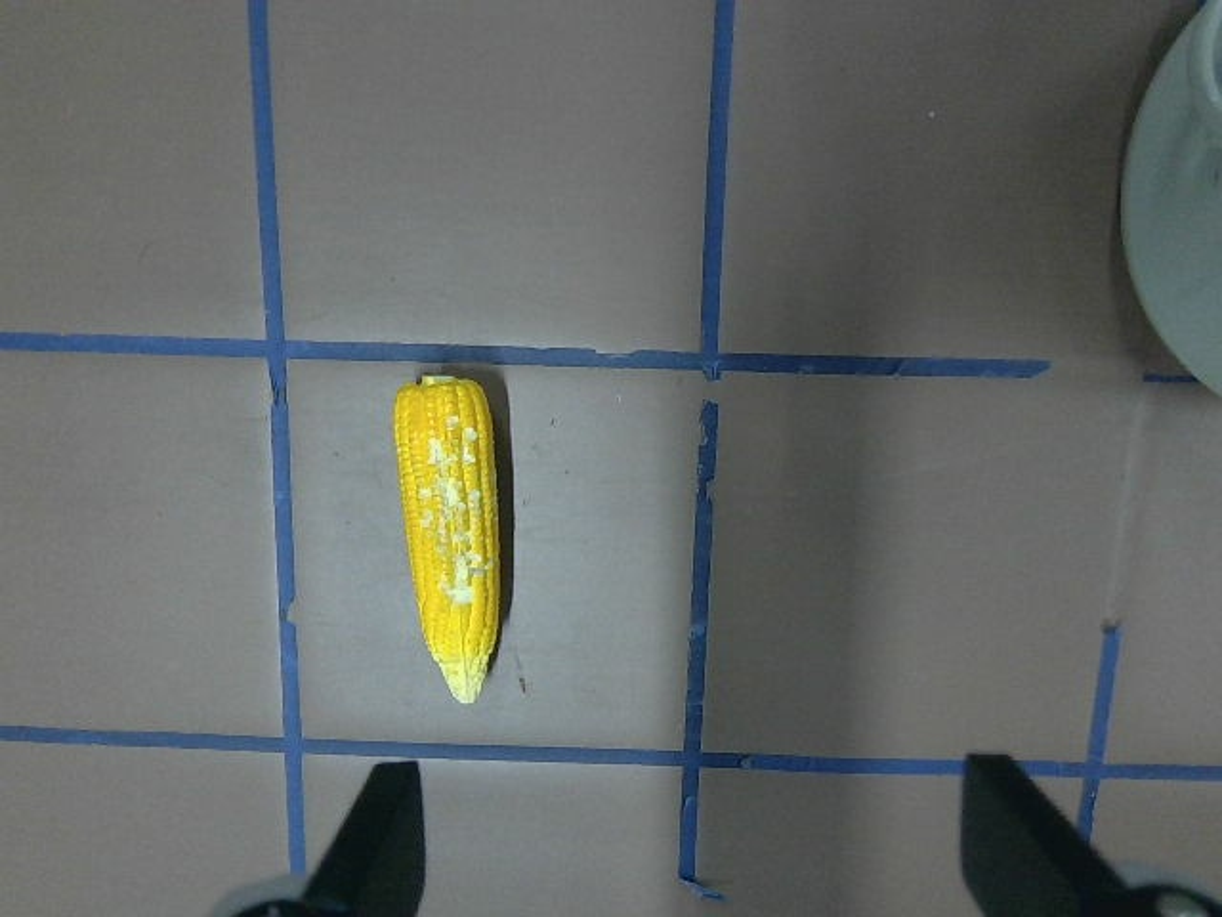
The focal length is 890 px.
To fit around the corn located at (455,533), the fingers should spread 4.7 cm.
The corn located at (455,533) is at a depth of 45.6 cm.
